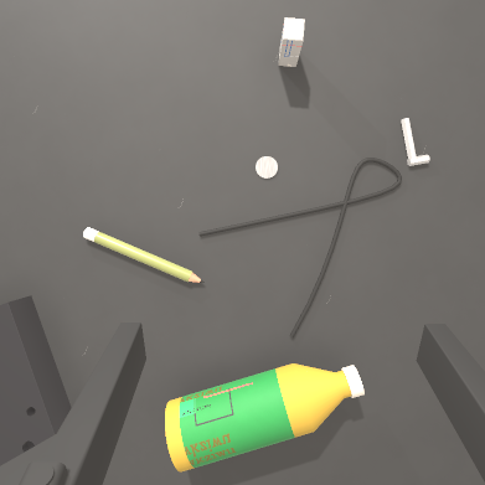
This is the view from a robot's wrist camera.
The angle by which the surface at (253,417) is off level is 16 degrees.
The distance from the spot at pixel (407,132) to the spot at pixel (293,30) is 17.0 centimetres.
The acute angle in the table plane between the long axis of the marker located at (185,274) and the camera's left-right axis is 23 degrees.
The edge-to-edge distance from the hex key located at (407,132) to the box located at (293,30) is 13.5 centimetres.
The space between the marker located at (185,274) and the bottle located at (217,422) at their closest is 11.0 centimetres.
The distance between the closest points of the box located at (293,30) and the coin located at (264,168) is 10.6 centimetres.
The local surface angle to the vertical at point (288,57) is 0 degrees.
